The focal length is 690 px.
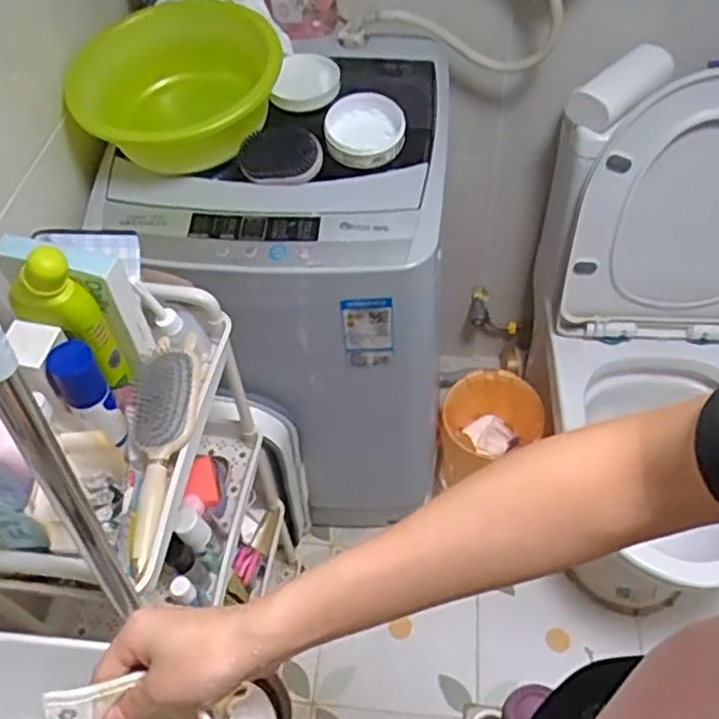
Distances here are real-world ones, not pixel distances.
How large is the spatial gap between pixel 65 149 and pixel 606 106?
75.4 centimetres

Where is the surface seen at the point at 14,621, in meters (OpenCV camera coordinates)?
(-0.365, 0.277, 0.738)

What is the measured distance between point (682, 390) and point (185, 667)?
1086 millimetres

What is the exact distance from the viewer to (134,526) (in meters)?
0.64

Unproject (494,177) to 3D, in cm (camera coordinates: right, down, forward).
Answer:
(24.6, -33.1, 125.9)

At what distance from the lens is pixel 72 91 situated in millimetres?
917

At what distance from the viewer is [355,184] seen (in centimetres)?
86.9

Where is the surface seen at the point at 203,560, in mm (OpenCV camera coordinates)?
(-195, 252, 871)

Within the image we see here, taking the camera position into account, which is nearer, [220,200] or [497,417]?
[220,200]

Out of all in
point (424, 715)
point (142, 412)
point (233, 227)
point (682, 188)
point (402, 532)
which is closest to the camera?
point (402, 532)

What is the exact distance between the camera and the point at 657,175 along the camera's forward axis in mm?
1048

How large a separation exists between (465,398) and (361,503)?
294 millimetres

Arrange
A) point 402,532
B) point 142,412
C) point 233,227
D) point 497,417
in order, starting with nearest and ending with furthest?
1. point 402,532
2. point 142,412
3. point 233,227
4. point 497,417

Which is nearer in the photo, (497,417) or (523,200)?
(523,200)

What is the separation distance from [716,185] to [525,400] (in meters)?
0.56

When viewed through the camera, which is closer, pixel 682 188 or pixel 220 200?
pixel 220 200

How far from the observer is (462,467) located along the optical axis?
50.16 inches

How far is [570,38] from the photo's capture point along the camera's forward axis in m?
1.07

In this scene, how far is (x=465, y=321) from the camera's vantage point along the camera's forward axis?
5.398 ft

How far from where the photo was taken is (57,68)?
3.101ft

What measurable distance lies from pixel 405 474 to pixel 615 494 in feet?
3.22

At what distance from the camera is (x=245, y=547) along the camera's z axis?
41.88 inches

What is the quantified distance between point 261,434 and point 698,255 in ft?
2.42
